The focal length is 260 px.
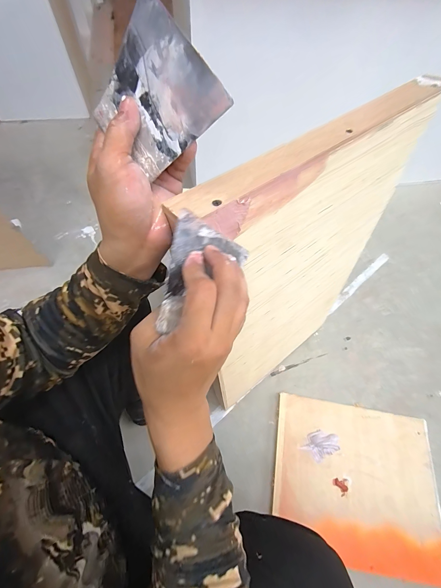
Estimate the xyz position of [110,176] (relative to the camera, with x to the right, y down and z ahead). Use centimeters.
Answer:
(-8.5, -9.1, 20.6)

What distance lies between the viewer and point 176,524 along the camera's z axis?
0.752 ft

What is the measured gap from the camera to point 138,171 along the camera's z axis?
21.6 centimetres

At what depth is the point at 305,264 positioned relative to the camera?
45.4 cm

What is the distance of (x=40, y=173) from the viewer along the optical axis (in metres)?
1.27

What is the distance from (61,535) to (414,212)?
1548mm

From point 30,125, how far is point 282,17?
1.28m

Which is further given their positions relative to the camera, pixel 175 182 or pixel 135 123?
pixel 175 182

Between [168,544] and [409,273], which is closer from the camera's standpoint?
[168,544]

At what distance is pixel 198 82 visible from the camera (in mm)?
197

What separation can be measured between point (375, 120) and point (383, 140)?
53 millimetres

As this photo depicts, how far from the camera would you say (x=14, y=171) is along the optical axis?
124.4cm

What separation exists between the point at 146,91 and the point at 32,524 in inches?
15.47

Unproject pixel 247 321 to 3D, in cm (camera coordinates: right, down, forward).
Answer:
(4.8, 4.9, 45.5)

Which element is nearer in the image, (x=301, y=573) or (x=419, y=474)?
(x=301, y=573)

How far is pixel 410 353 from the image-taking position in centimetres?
91.5

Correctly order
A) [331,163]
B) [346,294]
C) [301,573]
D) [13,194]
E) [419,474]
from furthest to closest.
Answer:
[13,194]
[346,294]
[419,474]
[301,573]
[331,163]

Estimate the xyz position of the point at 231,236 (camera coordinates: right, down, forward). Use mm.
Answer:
(12, -58, 267)

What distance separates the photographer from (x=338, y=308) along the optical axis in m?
0.99

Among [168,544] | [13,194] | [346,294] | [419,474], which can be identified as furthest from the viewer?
[13,194]

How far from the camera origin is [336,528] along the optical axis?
666 millimetres

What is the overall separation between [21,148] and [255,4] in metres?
1.21

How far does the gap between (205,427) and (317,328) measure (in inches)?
29.95
